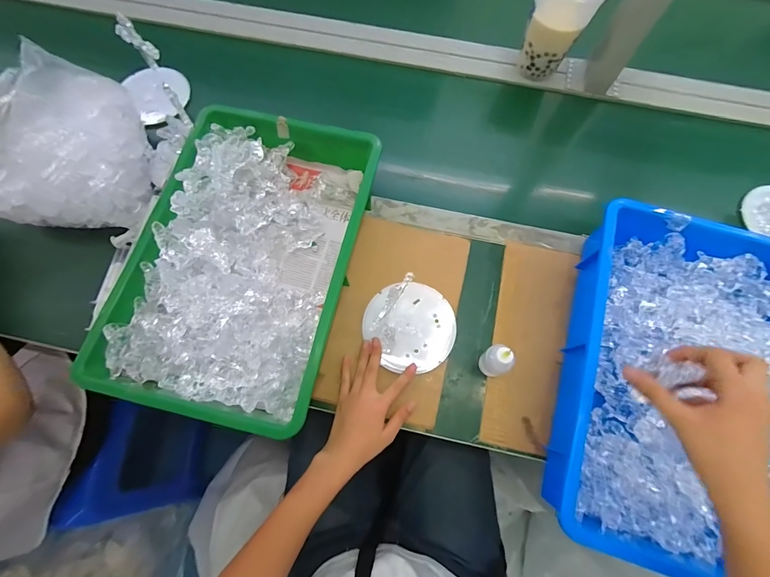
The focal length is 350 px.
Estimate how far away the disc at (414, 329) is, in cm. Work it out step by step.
Opposite edges: (385, 287), (437, 367)
Real span ≈ 13.5 cm
Apparent span = √((437 - 385)² + (367 - 287)²) = 95 px
Depth = focal length · real span / apparent span = 350 · 13.5 / 95 = 49.7 cm
